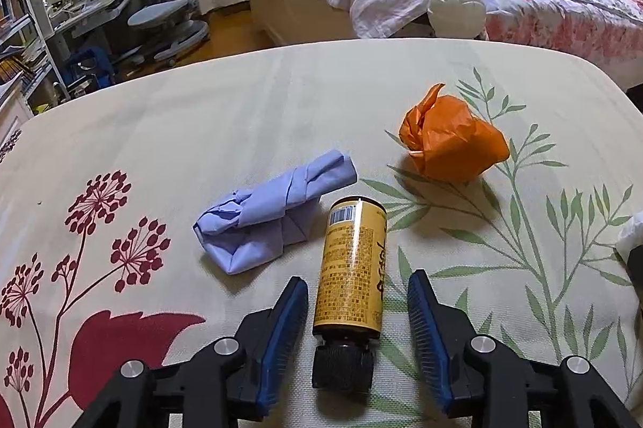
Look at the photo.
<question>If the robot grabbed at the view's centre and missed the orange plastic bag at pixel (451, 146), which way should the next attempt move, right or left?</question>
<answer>right</answer>
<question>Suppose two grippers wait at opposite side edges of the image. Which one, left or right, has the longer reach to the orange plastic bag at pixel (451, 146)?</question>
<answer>left</answer>
